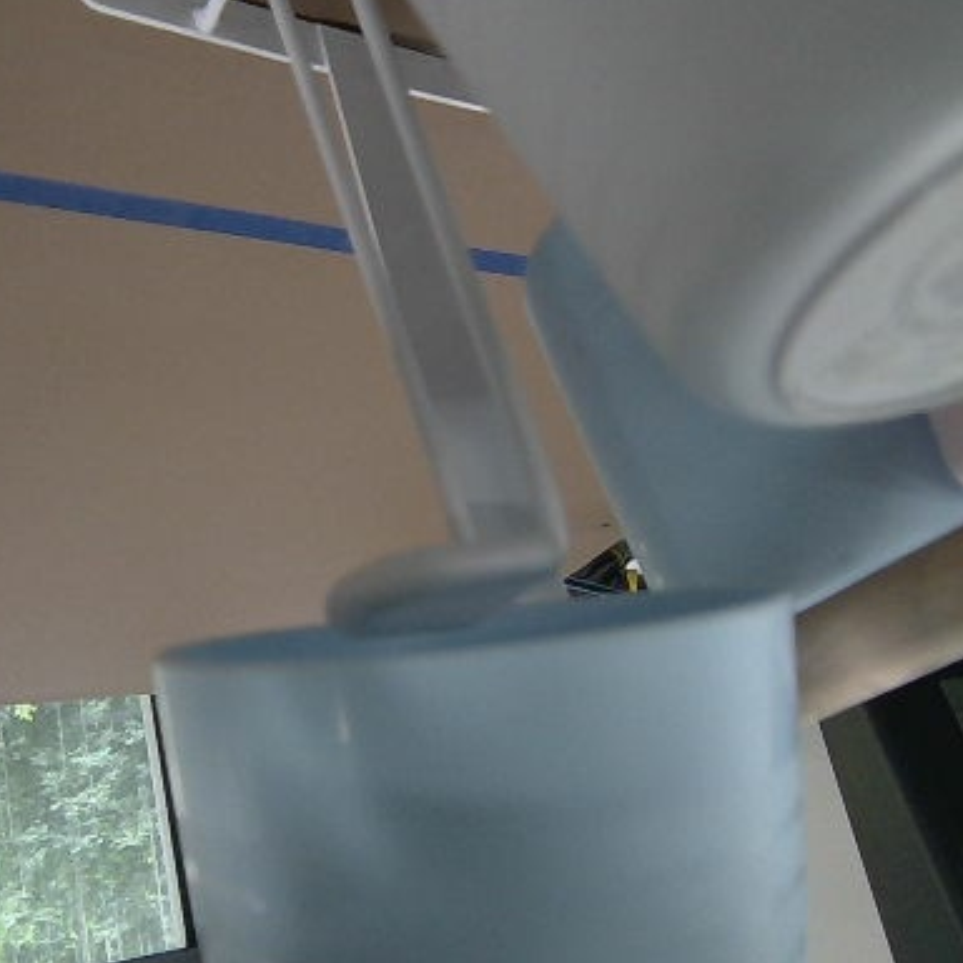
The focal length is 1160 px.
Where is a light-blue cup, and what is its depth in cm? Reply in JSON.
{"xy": [515, 828], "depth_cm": 9.0}
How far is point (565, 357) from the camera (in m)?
0.215
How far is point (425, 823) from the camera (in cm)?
9.0
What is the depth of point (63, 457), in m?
0.398
